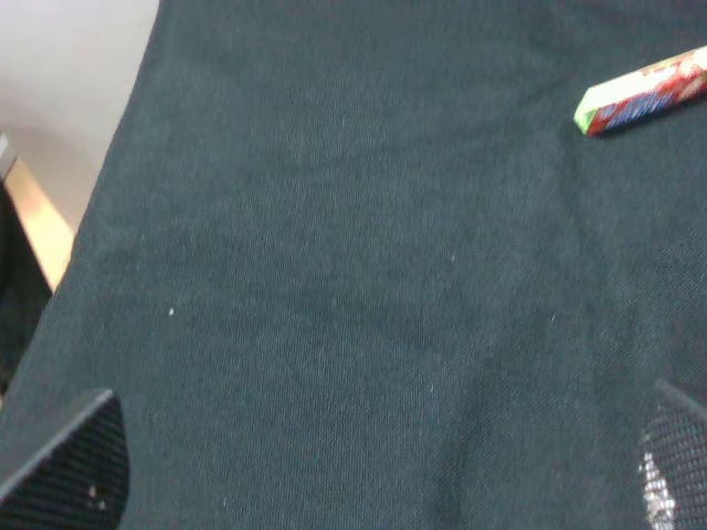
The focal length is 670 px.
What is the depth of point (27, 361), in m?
0.38
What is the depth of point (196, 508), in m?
0.34
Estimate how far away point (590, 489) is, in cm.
34.7
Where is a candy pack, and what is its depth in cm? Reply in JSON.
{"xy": [643, 97], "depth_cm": 45.4}
